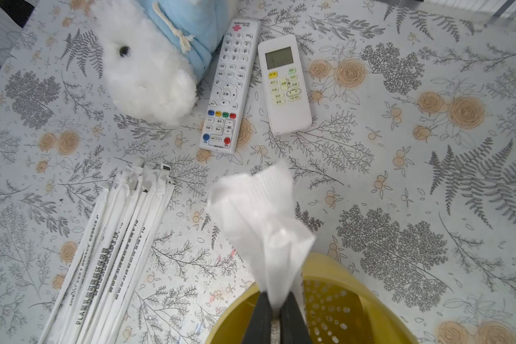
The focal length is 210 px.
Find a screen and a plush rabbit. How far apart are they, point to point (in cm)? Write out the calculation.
Screen: pixel (280, 58), depth ≈ 28.0 cm
Plush rabbit: pixel (149, 74), depth ≈ 22.7 cm
Offset across the image ≈ 15.2 cm
Depth offset = 28.0 - 22.7 = 5.3 cm
Total distance = sqrt(offset across the image^2 + depth offset^2) = sqrt(15.2^2 + 5.3^2) = 16.1 cm
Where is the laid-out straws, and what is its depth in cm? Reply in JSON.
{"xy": [110, 256], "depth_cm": 27.3}
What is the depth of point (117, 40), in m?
0.221
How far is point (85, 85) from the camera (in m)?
0.344
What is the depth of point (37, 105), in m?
0.351
